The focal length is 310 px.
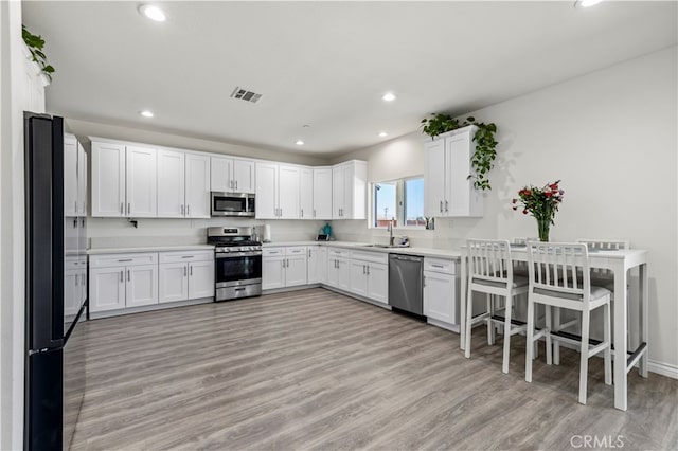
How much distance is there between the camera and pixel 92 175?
4180 mm

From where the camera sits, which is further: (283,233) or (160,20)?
(283,233)

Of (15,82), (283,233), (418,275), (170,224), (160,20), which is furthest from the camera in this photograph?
(283,233)

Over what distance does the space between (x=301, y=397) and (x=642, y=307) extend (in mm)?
2893

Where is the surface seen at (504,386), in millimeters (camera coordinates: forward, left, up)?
(2373, -1265, -1233)

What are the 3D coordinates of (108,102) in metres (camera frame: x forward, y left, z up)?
(3.67, 2.72, 1.46)

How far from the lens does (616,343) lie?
7.06 feet

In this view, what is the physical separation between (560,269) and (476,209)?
109 centimetres

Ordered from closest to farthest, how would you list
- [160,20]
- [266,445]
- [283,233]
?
[266,445] < [160,20] < [283,233]

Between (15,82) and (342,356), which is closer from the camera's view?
(15,82)

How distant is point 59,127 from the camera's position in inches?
58.7

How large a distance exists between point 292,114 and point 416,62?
1.89m

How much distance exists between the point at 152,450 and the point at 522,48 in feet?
12.4

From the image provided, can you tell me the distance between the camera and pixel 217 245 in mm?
4988

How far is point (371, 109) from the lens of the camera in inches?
155

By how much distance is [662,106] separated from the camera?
8.50ft

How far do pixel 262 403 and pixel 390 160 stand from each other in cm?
419

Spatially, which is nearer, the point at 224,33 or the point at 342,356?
the point at 224,33

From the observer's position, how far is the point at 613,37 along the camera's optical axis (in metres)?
2.42

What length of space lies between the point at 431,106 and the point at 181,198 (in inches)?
154

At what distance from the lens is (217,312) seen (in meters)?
4.34

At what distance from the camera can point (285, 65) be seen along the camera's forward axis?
2.84 meters

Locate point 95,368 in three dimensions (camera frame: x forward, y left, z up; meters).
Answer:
(2.67, 2.08, -1.23)
